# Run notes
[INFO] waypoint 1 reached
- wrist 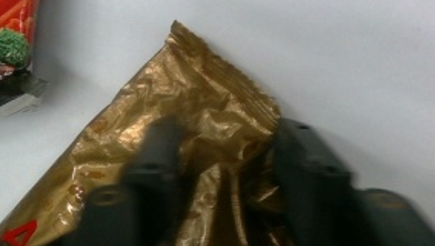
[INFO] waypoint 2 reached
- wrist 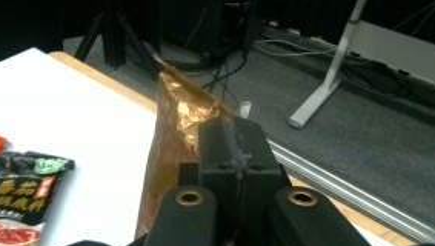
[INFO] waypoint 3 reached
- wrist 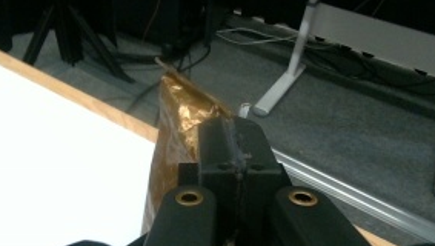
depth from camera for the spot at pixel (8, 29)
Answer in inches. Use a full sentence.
Looking through the camera, the spot at pixel (8, 29) is about 54.2 inches away.
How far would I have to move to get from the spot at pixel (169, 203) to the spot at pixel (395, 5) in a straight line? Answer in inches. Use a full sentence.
Measured in 3D, the distance from the spot at pixel (169, 203) to the spot at pixel (395, 5) is 72.0 inches.
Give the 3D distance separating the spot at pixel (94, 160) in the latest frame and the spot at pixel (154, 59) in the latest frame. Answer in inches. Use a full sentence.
A straight line from the spot at pixel (94, 160) in the latest frame to the spot at pixel (154, 59) in the latest frame would be 54.9 inches long.
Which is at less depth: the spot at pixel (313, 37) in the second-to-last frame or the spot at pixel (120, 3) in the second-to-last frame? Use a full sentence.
Looking at the spot at pixel (313, 37) in the second-to-last frame and the spot at pixel (120, 3) in the second-to-last frame, the camera sits closer to the spot at pixel (120, 3) in the second-to-last frame.
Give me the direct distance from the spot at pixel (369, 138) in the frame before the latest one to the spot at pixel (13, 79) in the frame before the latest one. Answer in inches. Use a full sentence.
A string stretched from the spot at pixel (369, 138) in the frame before the latest one to the spot at pixel (13, 79) in the frame before the latest one would measure 57.7 inches.
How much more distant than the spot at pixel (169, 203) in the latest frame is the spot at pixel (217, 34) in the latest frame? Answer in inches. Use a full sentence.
The depth of the spot at pixel (217, 34) in the latest frame exceeds that of the spot at pixel (169, 203) in the latest frame by 77.3 inches.
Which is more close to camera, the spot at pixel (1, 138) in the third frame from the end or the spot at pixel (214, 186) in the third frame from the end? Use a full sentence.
Weighing the spot at pixel (1, 138) in the third frame from the end against the spot at pixel (214, 186) in the third frame from the end for camera distance, the nearer is the spot at pixel (214, 186) in the third frame from the end.
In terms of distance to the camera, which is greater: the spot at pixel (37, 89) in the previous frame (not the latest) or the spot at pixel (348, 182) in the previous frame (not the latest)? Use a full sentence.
Between the spot at pixel (37, 89) in the previous frame (not the latest) and the spot at pixel (348, 182) in the previous frame (not the latest), the greater distance from the camera belongs to the spot at pixel (348, 182) in the previous frame (not the latest).
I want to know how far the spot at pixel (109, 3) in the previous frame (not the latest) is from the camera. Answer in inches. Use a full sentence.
Along the camera's viewing axis, the spot at pixel (109, 3) in the previous frame (not the latest) is 60.1 inches out.
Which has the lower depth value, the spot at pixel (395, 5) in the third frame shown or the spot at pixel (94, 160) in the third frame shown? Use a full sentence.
The nearer to the camera, of the spot at pixel (395, 5) in the third frame shown and the spot at pixel (94, 160) in the third frame shown, is the spot at pixel (94, 160) in the third frame shown.
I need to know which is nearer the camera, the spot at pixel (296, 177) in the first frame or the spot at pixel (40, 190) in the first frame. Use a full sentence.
From the camera's viewpoint, the closer of the spot at pixel (296, 177) in the first frame and the spot at pixel (40, 190) in the first frame is the spot at pixel (296, 177) in the first frame.
